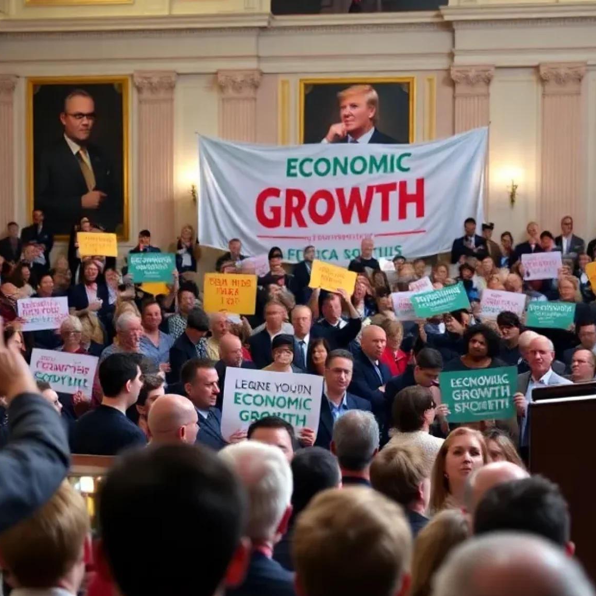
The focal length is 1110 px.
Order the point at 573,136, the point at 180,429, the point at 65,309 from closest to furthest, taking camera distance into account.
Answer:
the point at 180,429, the point at 65,309, the point at 573,136

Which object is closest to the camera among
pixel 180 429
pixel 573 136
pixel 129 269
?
pixel 180 429

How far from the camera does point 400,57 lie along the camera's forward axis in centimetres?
1803

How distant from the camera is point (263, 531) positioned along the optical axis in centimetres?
287

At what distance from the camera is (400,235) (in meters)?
16.9

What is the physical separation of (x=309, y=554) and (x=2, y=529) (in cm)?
55

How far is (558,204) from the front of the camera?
1764 cm

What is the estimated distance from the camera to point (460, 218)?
669 inches

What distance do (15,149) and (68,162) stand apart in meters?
1.01

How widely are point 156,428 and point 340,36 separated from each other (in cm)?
1418

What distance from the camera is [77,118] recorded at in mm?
18835

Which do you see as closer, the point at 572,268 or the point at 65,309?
the point at 65,309

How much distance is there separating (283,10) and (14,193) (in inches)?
216

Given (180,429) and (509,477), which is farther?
(180,429)

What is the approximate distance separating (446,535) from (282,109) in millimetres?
16120

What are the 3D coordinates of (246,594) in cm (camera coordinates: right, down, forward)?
(-13, 74, 281)

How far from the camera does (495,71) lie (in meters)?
17.8

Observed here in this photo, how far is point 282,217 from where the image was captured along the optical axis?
17080mm

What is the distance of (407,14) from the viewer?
17879 mm

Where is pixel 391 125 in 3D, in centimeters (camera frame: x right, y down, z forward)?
(153, -282, 1814)

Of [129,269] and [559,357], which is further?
[129,269]

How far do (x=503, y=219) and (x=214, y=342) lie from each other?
954cm

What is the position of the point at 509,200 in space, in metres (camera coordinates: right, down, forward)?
(3.38, -1.57, 17.72)
